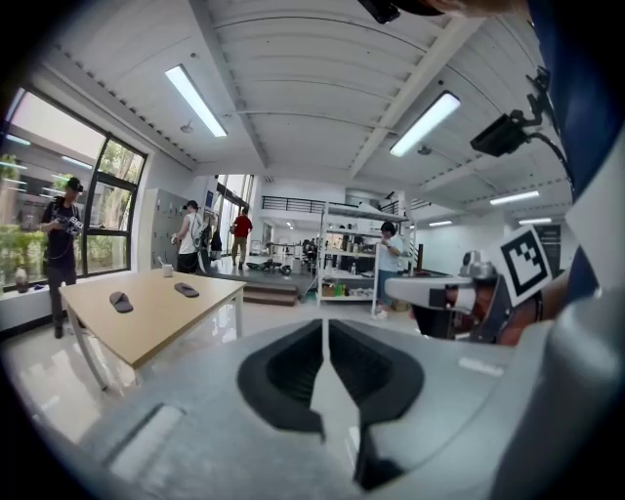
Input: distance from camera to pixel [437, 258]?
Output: 4.80 m.
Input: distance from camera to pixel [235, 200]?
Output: 5.03 m.
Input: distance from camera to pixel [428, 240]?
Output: 5.21 m.
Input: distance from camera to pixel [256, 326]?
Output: 1.66 m.
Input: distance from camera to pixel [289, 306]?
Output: 2.40 m.
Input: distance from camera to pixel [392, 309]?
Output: 2.44 m.
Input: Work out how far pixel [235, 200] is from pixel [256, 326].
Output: 4.94 m.
